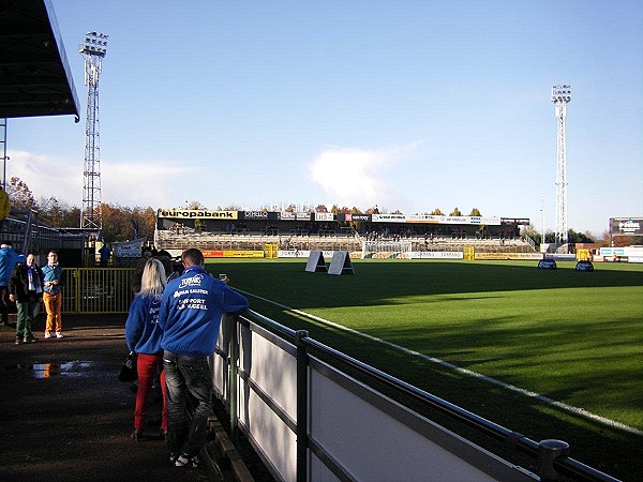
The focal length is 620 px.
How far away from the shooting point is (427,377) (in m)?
8.27

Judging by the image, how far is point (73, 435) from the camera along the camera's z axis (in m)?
6.03

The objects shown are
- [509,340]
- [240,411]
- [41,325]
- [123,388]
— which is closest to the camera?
[240,411]

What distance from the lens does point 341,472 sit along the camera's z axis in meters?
3.14

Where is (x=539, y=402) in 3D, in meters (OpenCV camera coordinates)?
(2.47, 1.82, 7.06)

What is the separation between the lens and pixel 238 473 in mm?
4625

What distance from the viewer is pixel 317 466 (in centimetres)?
359

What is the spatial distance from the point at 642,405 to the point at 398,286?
764 inches

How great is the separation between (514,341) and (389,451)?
980 cm

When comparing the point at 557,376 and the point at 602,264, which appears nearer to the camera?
the point at 557,376

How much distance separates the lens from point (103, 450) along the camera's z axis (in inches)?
221

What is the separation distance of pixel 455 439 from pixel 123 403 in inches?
240

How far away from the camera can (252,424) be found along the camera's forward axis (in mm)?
5301

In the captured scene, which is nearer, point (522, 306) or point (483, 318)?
point (483, 318)

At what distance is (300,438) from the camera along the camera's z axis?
3.84 m

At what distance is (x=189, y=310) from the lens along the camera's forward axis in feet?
16.7

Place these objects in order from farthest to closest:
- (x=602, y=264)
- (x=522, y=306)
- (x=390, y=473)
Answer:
1. (x=602, y=264)
2. (x=522, y=306)
3. (x=390, y=473)

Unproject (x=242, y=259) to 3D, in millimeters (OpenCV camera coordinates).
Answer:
(-8208, 1954, 65062)

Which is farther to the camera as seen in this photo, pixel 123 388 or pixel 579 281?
pixel 579 281

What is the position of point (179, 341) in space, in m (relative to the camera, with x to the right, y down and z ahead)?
(-1.16, 0.82, 5.10)

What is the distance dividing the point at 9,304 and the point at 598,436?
11935mm

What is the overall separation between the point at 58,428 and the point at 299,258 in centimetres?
6208

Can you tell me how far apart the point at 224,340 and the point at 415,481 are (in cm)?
441
